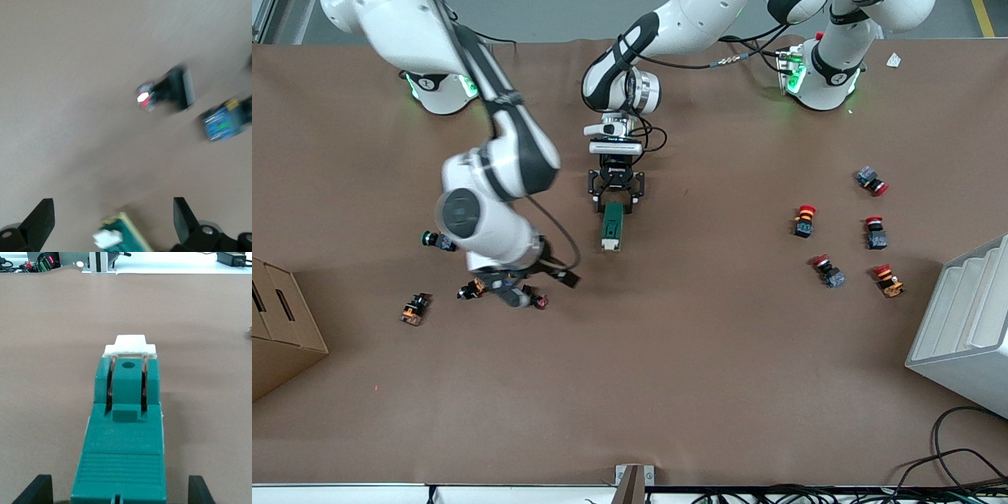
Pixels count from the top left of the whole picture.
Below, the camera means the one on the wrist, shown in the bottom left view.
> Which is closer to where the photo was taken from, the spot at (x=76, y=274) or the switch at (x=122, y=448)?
The switch at (x=122, y=448)
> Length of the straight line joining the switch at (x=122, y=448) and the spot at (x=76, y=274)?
0.601 metres
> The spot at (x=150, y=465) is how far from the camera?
0.134 metres
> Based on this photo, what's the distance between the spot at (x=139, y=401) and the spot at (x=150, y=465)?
0.048 metres
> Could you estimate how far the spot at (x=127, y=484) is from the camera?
0.125 metres
